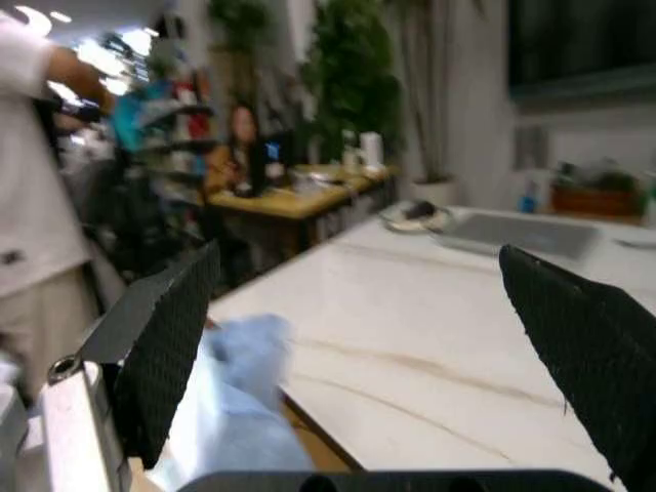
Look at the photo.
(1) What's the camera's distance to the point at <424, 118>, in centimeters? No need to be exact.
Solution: 267 centimeters
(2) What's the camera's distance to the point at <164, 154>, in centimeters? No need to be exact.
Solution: 393 centimeters
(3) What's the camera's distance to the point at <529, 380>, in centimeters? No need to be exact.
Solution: 46 centimeters
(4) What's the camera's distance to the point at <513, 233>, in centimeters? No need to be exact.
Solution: 82 centimeters
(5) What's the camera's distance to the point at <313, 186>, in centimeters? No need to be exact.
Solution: 170 centimeters
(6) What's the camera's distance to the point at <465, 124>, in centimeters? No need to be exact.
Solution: 270 centimeters
